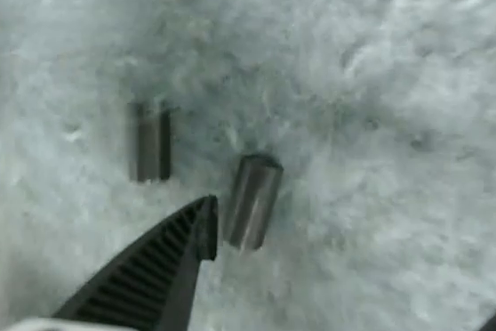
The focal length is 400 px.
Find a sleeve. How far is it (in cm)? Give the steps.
Position in the image: (252, 200)
Edges: (237, 248), (264, 153)
Apparent span = √((264 − 237)² + (248 − 153)²) = 99 px
Real span ≈ 4.0 cm
Distance = focal length × real span / apparent span = 400 × 4.0 / 99 = 16.2 cm
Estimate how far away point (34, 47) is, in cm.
20.2
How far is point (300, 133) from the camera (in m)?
0.17
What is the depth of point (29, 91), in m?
0.20
